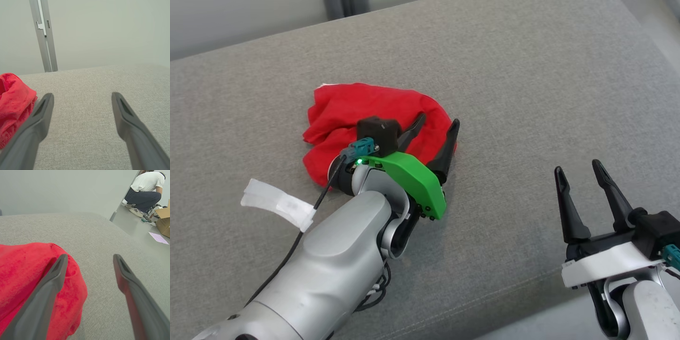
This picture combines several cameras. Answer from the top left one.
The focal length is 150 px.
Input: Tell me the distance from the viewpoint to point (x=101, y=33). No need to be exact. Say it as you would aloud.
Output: Seventy-four centimetres.
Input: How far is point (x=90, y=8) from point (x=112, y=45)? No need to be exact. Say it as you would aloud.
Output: Twenty-one centimetres.
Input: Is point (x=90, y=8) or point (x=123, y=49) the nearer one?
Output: Point (x=90, y=8).
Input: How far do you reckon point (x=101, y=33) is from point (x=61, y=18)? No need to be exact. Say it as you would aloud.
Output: Twenty-one centimetres.
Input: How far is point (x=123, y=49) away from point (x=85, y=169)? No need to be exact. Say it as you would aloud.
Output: Sixty-nine centimetres.
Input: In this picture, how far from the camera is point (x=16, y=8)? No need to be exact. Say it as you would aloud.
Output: Sixty-three centimetres.
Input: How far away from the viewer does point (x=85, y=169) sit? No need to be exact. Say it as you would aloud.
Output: Twenty-one centimetres.
